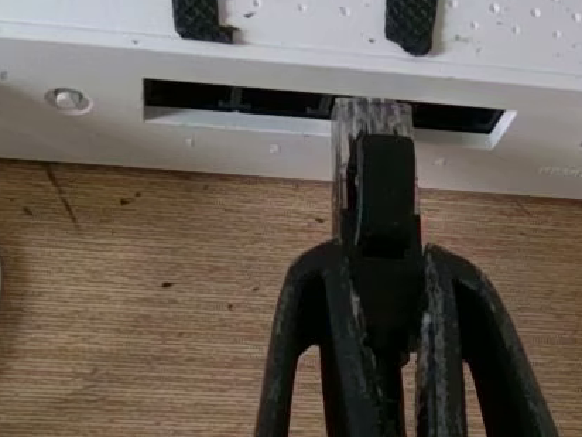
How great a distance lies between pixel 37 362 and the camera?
0.451 feet

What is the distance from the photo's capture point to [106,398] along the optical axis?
13.6 centimetres

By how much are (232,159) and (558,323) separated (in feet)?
0.198

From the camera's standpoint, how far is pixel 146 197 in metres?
0.152

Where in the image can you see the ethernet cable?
(379, 197)

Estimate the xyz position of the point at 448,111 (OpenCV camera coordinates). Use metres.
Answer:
(0.024, -0.016, 0.142)

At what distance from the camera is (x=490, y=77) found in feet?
0.427

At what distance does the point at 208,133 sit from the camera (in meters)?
0.142

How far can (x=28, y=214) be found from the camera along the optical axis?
14.8cm

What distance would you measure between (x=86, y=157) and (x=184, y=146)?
17mm

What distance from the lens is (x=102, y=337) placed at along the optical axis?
141 mm

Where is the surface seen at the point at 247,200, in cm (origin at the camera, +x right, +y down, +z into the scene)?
(-0.7, -0.2, 15.4)

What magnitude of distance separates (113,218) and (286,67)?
4.1 cm

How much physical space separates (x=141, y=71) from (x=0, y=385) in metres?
0.050

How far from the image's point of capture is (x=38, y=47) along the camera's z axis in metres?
0.125
